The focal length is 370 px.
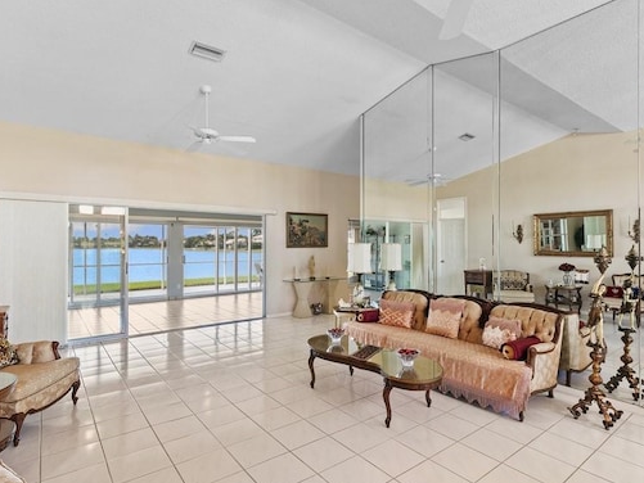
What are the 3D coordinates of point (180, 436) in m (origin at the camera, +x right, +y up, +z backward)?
(-1.14, -1.59, -3.12)

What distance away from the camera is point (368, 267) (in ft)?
18.1

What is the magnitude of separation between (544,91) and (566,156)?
883mm

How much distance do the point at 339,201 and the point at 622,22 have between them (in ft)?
19.5

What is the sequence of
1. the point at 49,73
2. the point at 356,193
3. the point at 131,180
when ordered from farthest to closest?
the point at 356,193 > the point at 131,180 > the point at 49,73

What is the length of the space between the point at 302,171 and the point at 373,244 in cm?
278

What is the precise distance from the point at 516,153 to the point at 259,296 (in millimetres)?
8326

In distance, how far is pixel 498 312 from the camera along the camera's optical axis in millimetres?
4010

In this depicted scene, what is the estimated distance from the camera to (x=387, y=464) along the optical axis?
8.57ft

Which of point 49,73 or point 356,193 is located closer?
point 49,73

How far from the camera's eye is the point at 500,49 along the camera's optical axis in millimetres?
4376

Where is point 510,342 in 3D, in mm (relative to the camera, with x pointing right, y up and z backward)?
(1832, -974, -3495)

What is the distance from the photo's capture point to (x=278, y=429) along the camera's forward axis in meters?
3.17

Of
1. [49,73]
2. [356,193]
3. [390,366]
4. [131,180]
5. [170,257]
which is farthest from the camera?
[170,257]

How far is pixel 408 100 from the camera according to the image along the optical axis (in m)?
5.90

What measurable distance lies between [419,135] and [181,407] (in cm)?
483

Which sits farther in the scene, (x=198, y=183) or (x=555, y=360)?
(x=198, y=183)

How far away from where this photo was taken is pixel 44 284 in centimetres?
580

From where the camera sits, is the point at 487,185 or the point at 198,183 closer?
the point at 487,185

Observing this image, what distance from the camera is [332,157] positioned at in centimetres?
794

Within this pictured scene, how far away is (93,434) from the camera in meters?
3.19

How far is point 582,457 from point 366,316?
2892 millimetres

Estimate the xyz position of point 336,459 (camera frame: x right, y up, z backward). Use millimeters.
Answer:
(110, -1579, -2704)
